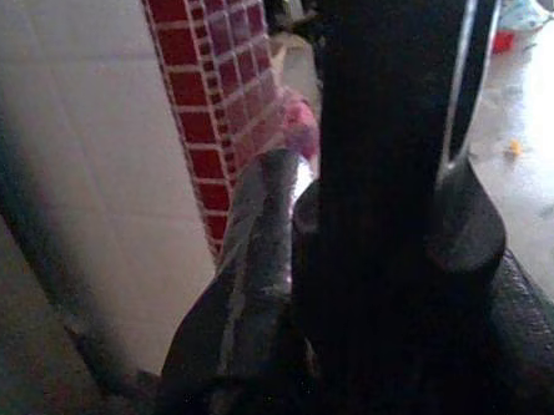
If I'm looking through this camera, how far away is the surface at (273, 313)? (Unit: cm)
That's 6.3 centimeters.
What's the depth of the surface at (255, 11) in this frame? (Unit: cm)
The camera is 67.2 centimeters from the surface at (255, 11).
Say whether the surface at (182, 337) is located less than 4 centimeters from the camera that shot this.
no
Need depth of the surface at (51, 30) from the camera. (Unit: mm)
642 millimeters, roughly.
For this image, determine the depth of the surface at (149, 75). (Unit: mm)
Around 607 millimeters.
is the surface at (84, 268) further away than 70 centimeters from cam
yes
